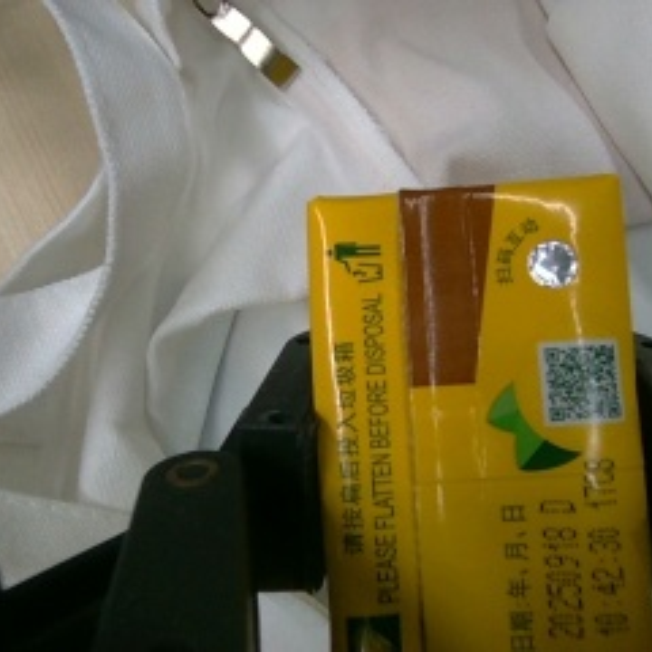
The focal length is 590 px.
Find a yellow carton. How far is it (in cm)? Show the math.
Location: (482, 471)
Opposite edges: (322, 437), (636, 412)
Size in the image = √((636 − 322)² + (437 − 412)²) = 315 px
Real size ≈ 3.8 cm
Depth = focal length × real size / size in the image = 590 × 3.8 / 315 = 7.1 cm
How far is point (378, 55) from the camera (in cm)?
16.7
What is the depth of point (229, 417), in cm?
16.6
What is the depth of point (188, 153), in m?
0.128
